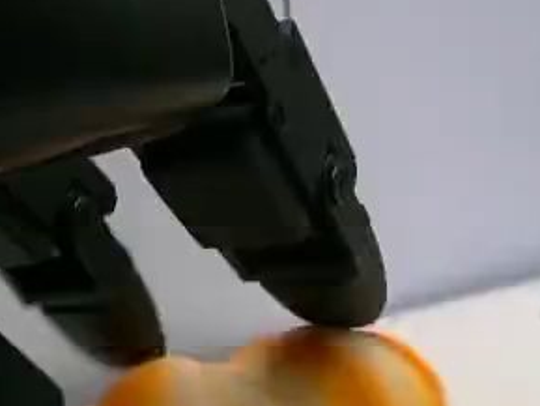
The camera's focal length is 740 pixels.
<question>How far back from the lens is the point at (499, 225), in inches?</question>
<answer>22.5 in.</answer>
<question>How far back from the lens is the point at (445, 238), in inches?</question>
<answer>22.1 in.</answer>
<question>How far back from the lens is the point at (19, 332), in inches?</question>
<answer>19.0 in.</answer>
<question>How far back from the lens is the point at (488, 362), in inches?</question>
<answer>17.6 in.</answer>
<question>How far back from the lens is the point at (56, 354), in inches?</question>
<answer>19.5 in.</answer>
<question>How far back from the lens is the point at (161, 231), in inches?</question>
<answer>20.2 in.</answer>
